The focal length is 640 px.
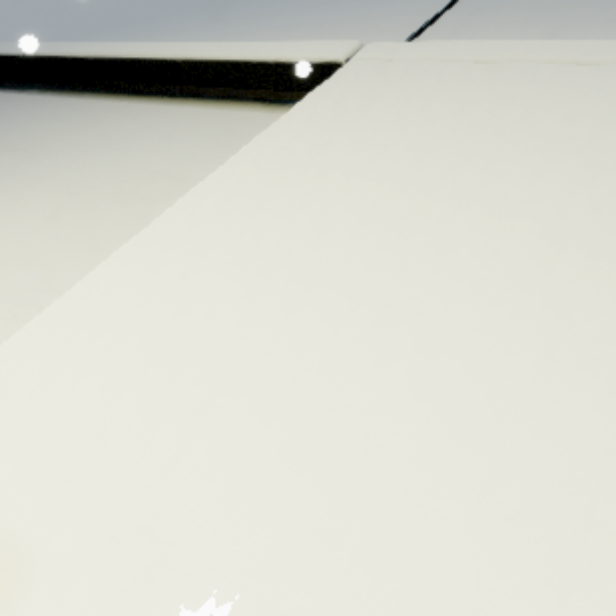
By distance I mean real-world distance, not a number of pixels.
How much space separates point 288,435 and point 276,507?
283 millimetres

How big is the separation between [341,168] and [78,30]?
680cm

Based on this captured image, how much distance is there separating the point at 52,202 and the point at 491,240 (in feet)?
11.9

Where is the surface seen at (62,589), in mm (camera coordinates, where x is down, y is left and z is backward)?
(852, 753, -1975)

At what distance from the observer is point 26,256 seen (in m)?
4.38

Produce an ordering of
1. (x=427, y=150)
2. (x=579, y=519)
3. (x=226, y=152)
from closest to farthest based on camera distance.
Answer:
1. (x=579, y=519)
2. (x=427, y=150)
3. (x=226, y=152)

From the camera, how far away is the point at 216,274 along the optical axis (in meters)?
3.05

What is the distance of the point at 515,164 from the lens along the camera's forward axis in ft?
10.9

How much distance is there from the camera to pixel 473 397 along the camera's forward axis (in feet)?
7.35

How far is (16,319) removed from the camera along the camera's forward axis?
3.79 m

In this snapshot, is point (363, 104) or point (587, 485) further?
point (363, 104)

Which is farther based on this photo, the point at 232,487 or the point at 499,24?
the point at 499,24

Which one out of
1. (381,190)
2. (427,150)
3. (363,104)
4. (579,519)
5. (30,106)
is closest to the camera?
(579,519)

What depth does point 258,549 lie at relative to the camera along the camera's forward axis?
6.40 feet

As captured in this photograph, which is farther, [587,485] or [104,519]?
[104,519]

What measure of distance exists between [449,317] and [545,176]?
1.12 m

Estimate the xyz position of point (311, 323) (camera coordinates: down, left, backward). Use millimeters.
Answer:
(58, -11, -2663)

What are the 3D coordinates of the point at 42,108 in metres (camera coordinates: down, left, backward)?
(-2.26, 3.00, -6.92)

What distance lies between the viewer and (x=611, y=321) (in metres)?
2.39

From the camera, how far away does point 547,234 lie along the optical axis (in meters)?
2.85

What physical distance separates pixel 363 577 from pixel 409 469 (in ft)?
1.21

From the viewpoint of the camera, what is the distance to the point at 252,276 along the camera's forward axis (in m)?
3.01

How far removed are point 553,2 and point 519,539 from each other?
547cm
